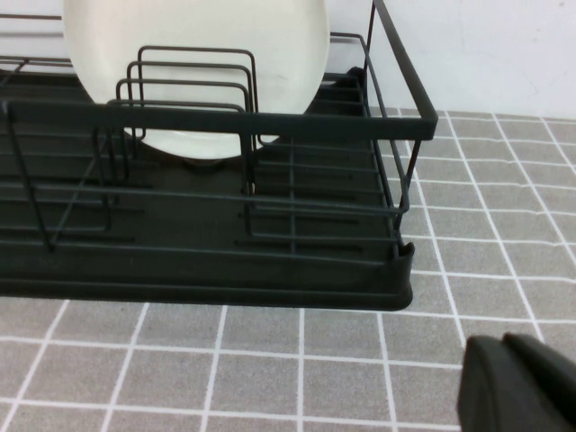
### Estimate how far the rack @ (395, 270) lies from the surface at (145, 409) in the physical scene. Report lengths in m. Number only.
0.190

### Determine the distance from the surface at (222, 399) to the surface at (356, 85). Report lengths in m. Number only.
0.403

### I'd like the distance from the camera to the rack @ (395, 270). Report lengths in m. Number only.
0.389

### Find the depth of the surface at (31, 36). Report lengths in m. Number only.
0.641

### Is the surface at (393, 410) located more distant from the camera compared to the surface at (244, 238)?
no

